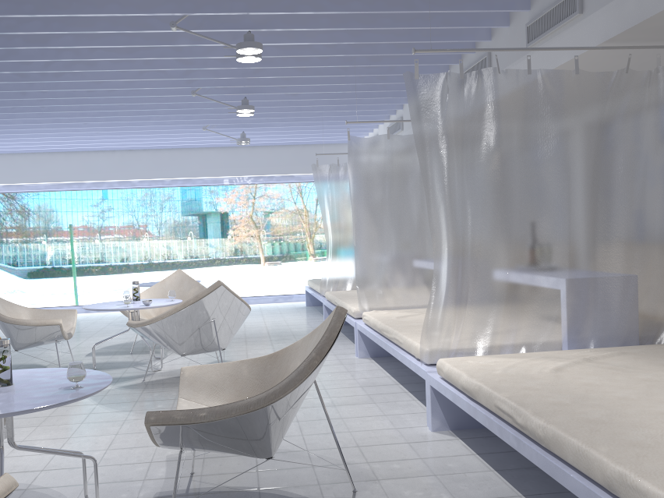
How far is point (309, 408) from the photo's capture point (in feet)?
13.6

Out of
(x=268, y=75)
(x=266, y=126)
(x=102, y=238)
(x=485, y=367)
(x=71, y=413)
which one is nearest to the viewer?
(x=485, y=367)

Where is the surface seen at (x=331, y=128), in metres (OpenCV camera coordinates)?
(-0.01, -1.62, 9.38)

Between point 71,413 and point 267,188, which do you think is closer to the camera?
point 71,413

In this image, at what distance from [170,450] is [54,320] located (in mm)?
2427

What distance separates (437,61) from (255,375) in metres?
3.81

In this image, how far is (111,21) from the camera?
4.58m

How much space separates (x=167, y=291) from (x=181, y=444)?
4.71 metres

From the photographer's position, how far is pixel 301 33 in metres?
5.11

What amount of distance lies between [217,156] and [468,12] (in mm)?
6287

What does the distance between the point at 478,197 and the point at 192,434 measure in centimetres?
203

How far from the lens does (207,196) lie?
12321 millimetres

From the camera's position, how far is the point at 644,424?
2.19 m

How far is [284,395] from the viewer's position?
2384 mm

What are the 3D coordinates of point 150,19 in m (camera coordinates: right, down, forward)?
(-1.21, -1.53, 4.62)

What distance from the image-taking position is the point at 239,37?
16.5 feet

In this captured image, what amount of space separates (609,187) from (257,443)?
7.95 feet

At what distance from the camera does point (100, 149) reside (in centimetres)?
1031

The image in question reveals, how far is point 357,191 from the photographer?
5.78m

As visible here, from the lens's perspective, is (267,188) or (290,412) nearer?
(290,412)

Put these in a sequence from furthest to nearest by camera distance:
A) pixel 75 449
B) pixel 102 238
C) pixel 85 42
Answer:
pixel 102 238 → pixel 85 42 → pixel 75 449

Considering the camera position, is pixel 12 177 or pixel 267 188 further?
pixel 267 188

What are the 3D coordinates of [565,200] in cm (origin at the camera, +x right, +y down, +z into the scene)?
(122, -25, 368)
